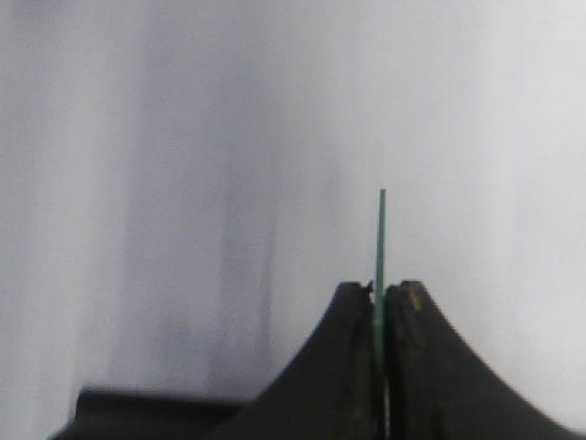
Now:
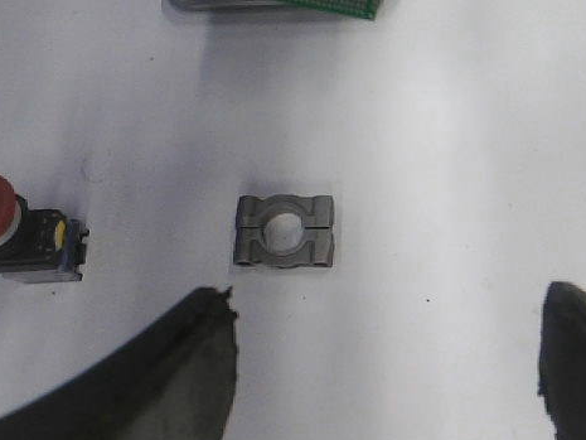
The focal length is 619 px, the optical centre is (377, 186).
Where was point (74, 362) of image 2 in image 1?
[166, 16]
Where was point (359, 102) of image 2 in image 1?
out of view
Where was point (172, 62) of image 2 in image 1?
out of view
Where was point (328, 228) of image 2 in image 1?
out of view
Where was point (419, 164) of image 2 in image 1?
out of view
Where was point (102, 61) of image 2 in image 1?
out of view
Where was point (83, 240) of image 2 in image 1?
out of view
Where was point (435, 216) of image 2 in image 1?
out of view
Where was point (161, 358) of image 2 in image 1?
on the gripper
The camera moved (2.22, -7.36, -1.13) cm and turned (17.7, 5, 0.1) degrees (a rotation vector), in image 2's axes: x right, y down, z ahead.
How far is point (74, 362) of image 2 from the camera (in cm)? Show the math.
In image 1: (166, 16)
Lens distortion: small
Without the rotation = (166, 16) rotated by (-17.7, -5, -0.1) degrees = (112, 210)
Disparity in y = 210 - 362 = -152 px
Pixels from centre = 210 - 186 = 24 px
Depth = (focal length * move down - pixels from centre * move ahead) / disparity = (619 * (-7.36) - 24 * (-1.13)) / (-152) = (-4555.84 - (-27.12)) / (-152) = -4528.72 / (-152) = 29.8 cm
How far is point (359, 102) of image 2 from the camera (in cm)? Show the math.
In image 1: out of view, so can't triangulate
Estimated depth ≈ 36.2 cm
